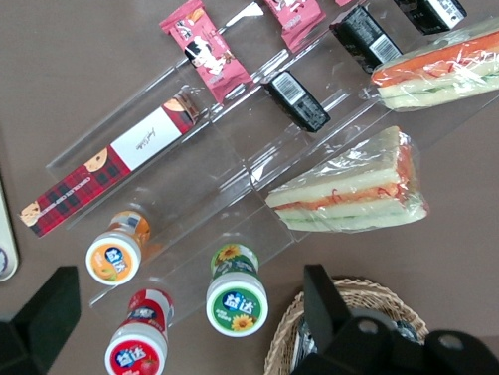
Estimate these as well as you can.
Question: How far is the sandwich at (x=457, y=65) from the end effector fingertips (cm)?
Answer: roughly 29.0 cm

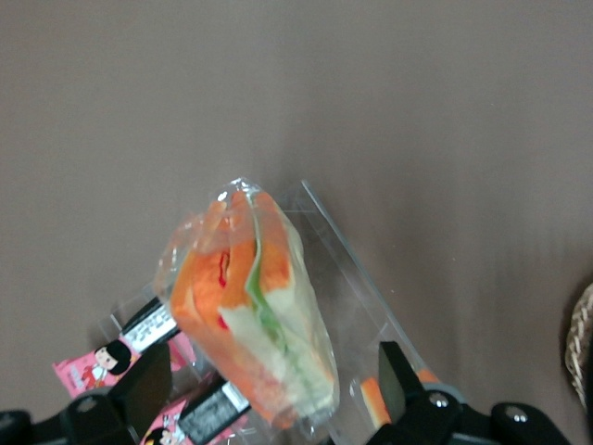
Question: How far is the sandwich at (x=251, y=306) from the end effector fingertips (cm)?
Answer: roughly 3.3 cm

